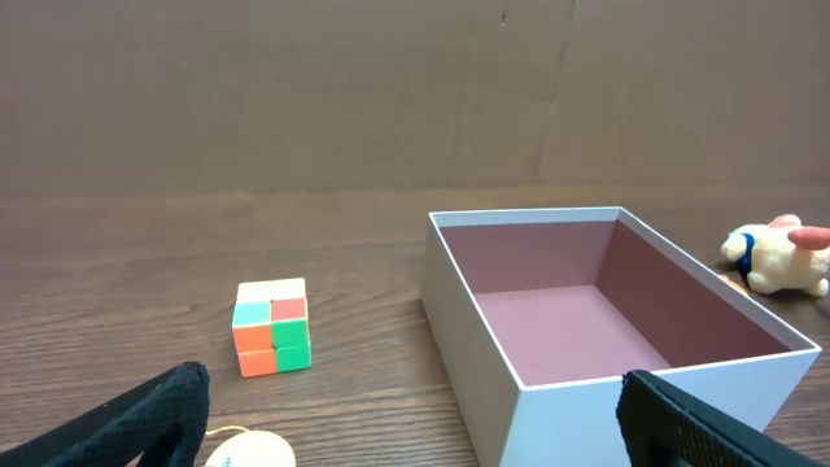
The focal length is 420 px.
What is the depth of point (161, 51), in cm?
48.0
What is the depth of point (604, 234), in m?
0.408
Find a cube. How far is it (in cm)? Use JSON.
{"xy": [269, 326], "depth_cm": 28.4}
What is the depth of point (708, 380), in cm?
23.7
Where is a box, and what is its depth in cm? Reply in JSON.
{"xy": [568, 300], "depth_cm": 41.5}
